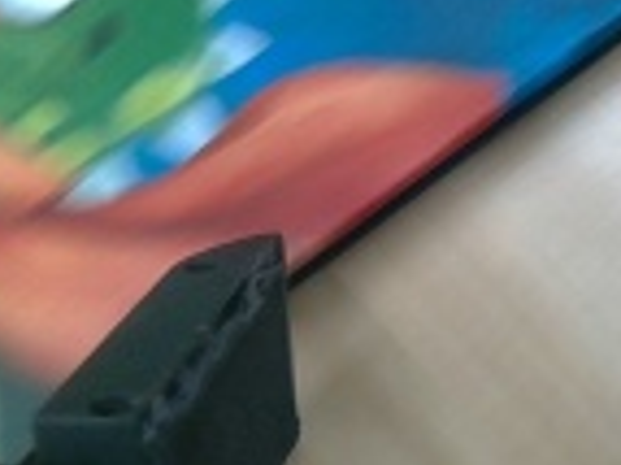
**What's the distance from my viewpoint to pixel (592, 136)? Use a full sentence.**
The photo places pixel (592, 136) at a depth of 11.5 cm.

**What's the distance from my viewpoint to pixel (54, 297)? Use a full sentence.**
The photo places pixel (54, 297) at a depth of 10.3 cm.

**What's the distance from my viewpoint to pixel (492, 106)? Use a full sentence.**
The photo places pixel (492, 106) at a depth of 11.2 cm.

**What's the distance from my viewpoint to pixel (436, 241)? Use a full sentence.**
The photo places pixel (436, 241) at a depth of 11.3 cm.

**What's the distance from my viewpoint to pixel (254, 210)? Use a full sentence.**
The photo places pixel (254, 210) at a depth of 10.3 cm.

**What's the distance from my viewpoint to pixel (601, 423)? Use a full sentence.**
The photo places pixel (601, 423) at a depth of 10.3 cm.

